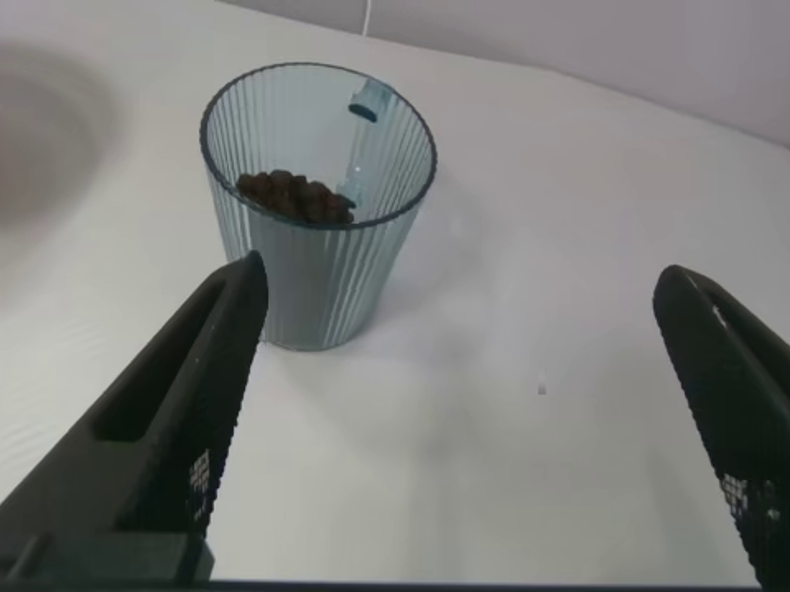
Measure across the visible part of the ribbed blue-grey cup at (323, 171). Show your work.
Actual span ≈ 12.2 cm
Endpoints: (299, 62), (359, 329)
Span in the image = √((359 - 299)² + (329 - 62)²) = 274 px
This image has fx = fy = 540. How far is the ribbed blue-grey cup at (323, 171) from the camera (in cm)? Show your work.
Depth = focal length × actual span / span in the image = 540 × 12.2 / 274 = 24.0 cm
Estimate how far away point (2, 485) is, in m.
0.20
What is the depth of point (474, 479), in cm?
25.1
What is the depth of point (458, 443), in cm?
25.8
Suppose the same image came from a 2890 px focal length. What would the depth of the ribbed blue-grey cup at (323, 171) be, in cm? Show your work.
Depth = focal length × actual span / span in the image = 2890 × 12.2 / 274 = 128.7 cm
